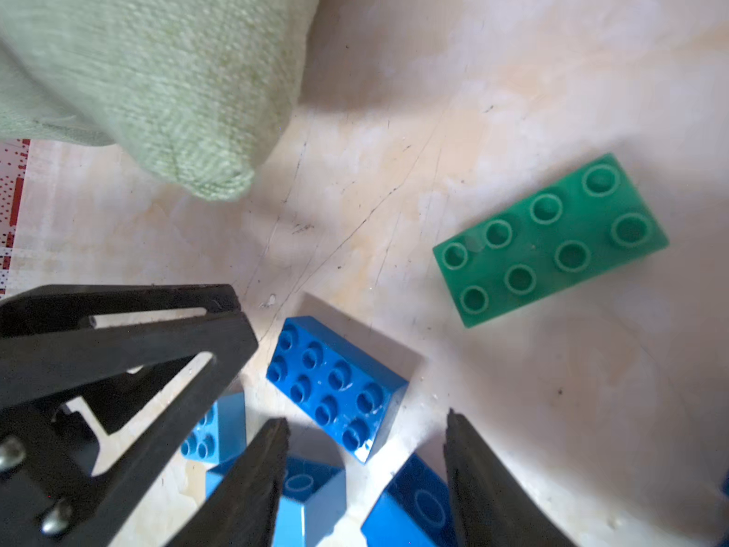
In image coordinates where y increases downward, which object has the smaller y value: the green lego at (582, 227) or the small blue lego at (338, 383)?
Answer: The green lego.
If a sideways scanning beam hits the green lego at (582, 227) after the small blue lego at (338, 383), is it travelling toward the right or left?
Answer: Right.
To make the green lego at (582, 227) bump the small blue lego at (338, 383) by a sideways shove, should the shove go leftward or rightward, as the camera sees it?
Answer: Leftward.
